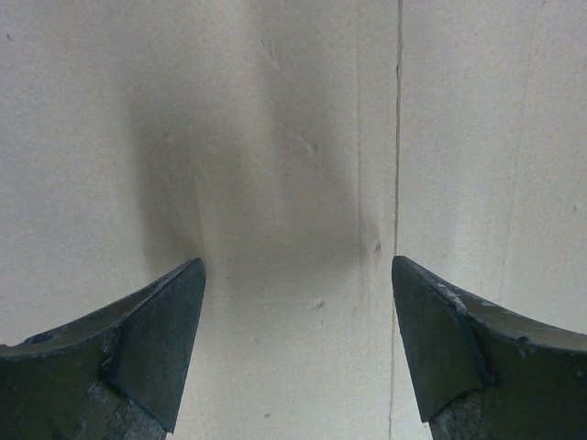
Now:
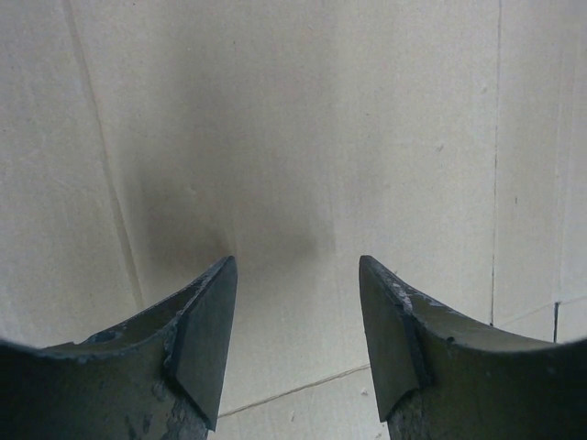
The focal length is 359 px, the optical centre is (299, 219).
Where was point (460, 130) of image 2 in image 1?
hidden
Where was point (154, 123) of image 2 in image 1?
hidden
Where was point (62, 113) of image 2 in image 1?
hidden
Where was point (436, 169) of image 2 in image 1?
hidden
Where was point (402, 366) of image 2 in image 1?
on the gripper
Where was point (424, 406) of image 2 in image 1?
on the gripper
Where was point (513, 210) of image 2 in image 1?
hidden
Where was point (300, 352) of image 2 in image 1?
out of view
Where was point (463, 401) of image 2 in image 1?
on the gripper
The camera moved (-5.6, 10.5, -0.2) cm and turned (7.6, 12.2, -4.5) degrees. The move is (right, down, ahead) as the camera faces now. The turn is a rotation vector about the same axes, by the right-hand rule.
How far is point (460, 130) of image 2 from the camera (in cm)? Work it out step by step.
In image 1: hidden, so can't triangulate
Depth by eye ~ 17.8 cm
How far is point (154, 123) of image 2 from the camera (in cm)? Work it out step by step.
In image 1: hidden, so can't triangulate
Depth by eye ~ 13.1 cm
